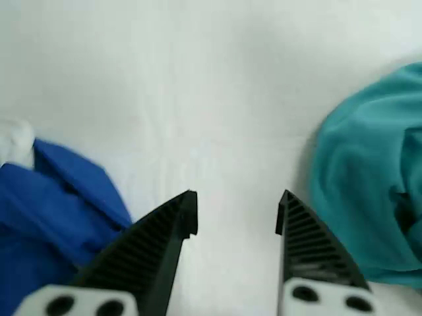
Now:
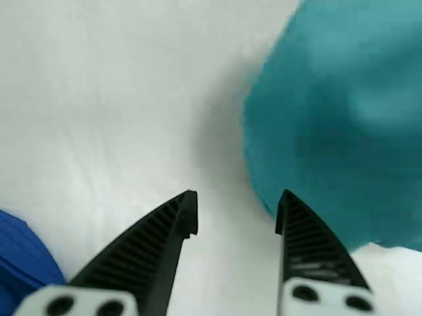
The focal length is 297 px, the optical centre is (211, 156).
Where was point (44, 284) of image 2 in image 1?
[119, 218]
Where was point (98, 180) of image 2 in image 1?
[165, 136]
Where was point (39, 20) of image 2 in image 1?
out of view
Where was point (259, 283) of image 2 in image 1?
hidden
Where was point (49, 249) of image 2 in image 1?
[120, 193]
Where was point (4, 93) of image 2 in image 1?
[94, 62]
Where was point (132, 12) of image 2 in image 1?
out of view
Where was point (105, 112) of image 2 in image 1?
[176, 80]
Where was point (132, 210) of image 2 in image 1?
[192, 164]
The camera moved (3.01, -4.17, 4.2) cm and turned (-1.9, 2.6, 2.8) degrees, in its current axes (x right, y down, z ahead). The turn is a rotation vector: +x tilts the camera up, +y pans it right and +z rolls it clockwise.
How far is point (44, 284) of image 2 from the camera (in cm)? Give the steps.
In image 1: (119, 218)
Lens distortion: small
With the camera's turn undone = (119, 218) rotated by (1.9, -2.6, -2.8) degrees = (108, 213)
Disparity in y = 213 − 284 = -71 px
Pixels from centre = 213 − 156 = 57 px
Depth = (focal length × move down − pixels from centre × move ahead) / disparity = (297 × (-4.17) − 57 × 4.2) / (-71) = (-1238.49 − 239.4) / (-71) = -1477.89 / (-71) = 20.8 cm
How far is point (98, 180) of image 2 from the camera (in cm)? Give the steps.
In image 1: (165, 136)
Lens distortion: small
With the camera's turn undone = (165, 136) rotated by (1.9, -2.6, -2.8) degrees = (150, 129)
Disparity in x = 150 − 98 = 52 px
Pixels from centre = 150 − 211 = -61 px
Depth = (focal length × move right − pixels from centre × move ahead) / disparity = (297 × 3.01 − (-61) × 4.2) / 52 = (893.97 − (-256.2)) / 52 = 1150.17 / 52 = 22.1 cm
